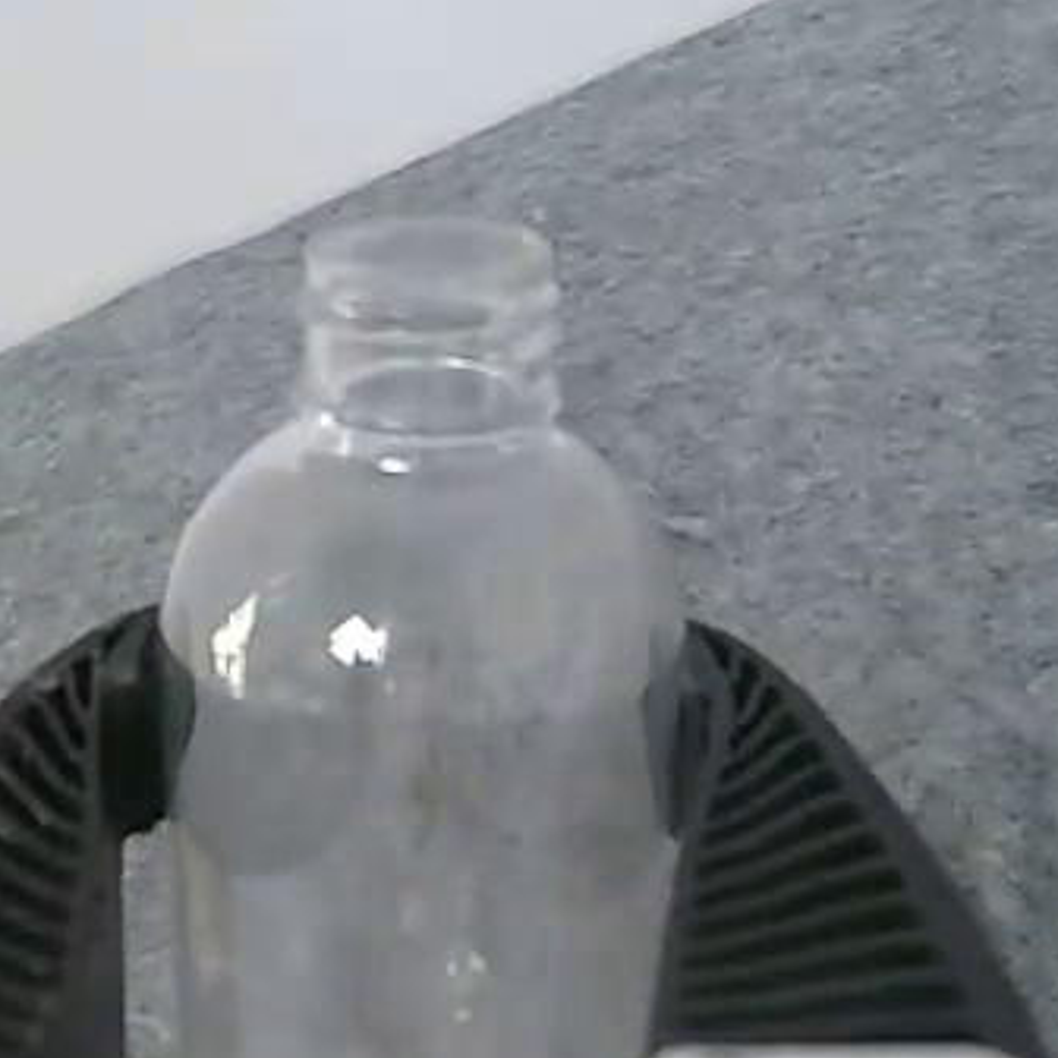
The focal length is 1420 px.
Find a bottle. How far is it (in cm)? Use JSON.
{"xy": [420, 615], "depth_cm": 11.7}
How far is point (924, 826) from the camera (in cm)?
25.7
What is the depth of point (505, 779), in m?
0.118
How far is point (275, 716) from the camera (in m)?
0.117
